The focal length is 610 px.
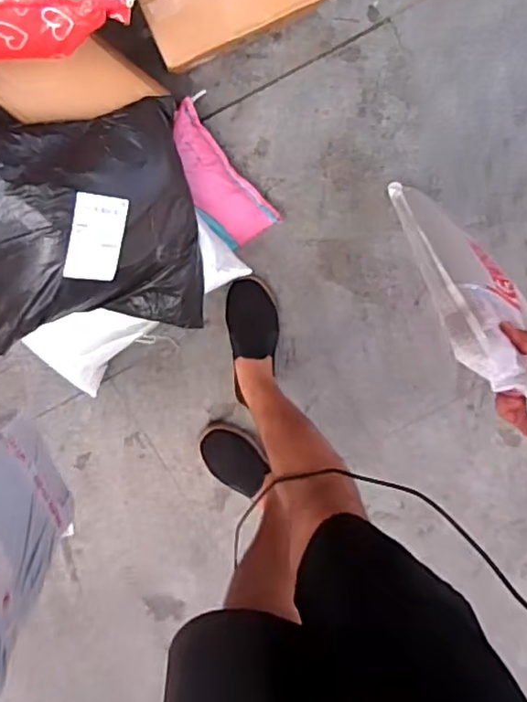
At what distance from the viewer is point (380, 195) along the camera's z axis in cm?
110.5

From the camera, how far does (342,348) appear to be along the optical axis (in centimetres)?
120.7

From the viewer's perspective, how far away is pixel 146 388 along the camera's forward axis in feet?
3.916

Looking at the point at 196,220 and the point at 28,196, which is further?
the point at 196,220

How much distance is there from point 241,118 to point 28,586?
2.533 ft

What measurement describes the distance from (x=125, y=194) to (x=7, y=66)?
0.850ft

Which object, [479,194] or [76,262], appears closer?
[76,262]

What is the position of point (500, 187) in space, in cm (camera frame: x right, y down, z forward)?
(44.4, -32.3, 111.1)

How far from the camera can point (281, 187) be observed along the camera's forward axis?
3.573 ft

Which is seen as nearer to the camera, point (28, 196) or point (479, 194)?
point (28, 196)

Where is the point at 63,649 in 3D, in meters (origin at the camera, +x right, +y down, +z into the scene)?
(-0.409, 0.574, 1.373)

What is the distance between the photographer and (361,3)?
98.1cm

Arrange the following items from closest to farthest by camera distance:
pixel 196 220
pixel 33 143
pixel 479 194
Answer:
pixel 33 143, pixel 196 220, pixel 479 194

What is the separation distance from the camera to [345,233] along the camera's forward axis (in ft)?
3.710

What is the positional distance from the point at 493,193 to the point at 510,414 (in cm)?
66.0

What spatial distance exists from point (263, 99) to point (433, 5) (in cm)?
34.7

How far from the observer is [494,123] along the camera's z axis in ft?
3.527

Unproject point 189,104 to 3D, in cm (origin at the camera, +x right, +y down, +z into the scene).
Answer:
(-12.5, -43.1, 97.0)

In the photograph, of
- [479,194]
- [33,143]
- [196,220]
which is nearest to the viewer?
[33,143]

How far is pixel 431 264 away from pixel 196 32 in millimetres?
505

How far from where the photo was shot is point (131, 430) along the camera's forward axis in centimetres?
122.6

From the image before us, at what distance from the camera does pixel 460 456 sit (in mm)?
1318

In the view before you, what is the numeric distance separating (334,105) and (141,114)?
0.365 meters
